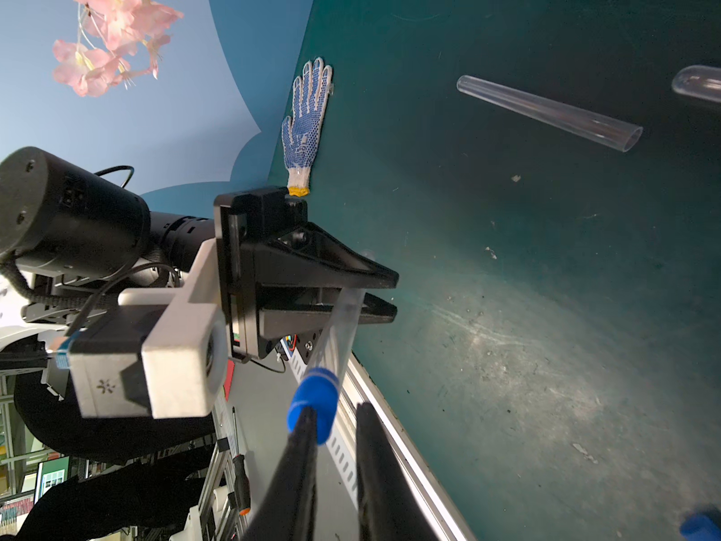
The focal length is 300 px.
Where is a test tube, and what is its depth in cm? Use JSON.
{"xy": [601, 128], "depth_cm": 20.8}
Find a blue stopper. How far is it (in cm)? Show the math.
Pixel: (316, 395)
Edges: (293, 397), (335, 411)
Size in pixels = sqrt((335 - 293)**2 + (411 - 397)**2) = 44 px
True size ~ 1.4 cm
Depth = focal length * true size / size in pixels = 300 * 1.4 / 44 = 9.5 cm
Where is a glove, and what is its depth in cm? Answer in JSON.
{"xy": [300, 126], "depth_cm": 54.5}
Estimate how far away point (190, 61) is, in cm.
54.8
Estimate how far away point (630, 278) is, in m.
0.192
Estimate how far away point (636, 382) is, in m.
0.186
